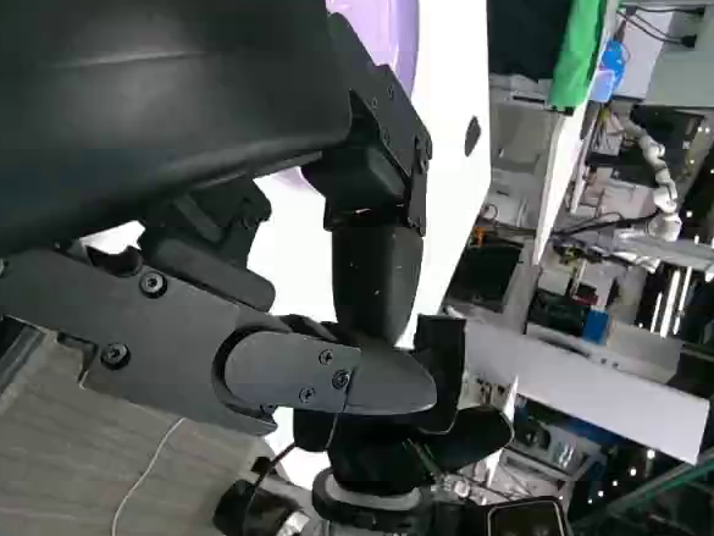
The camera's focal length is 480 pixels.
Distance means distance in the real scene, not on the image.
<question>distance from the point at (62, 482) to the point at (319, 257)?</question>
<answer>about 110.7 centimeters</answer>
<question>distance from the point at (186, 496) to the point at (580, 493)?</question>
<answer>about 367.7 centimeters</answer>
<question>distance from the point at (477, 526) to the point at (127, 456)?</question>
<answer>about 125.3 centimeters</answer>
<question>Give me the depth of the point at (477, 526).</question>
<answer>about 29.1 centimeters</answer>
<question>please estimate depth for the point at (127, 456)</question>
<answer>about 127.9 centimeters</answer>
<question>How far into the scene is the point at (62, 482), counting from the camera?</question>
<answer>about 112.0 centimeters</answer>
